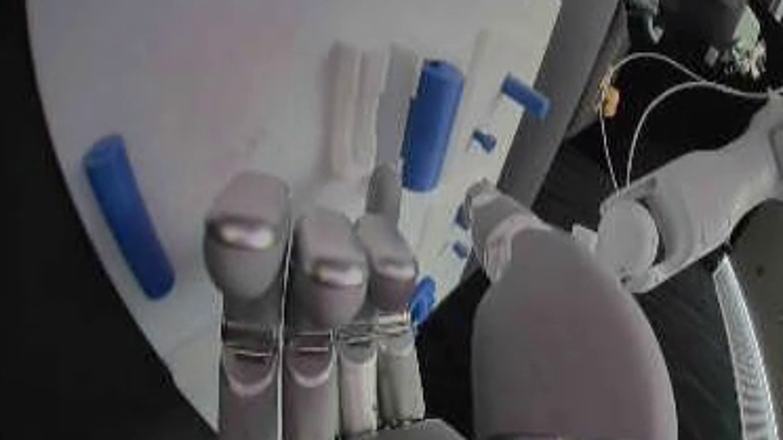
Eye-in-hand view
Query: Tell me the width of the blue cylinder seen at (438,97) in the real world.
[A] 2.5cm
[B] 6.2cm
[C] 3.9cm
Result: A
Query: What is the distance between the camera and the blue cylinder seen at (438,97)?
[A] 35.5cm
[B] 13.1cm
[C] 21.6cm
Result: B
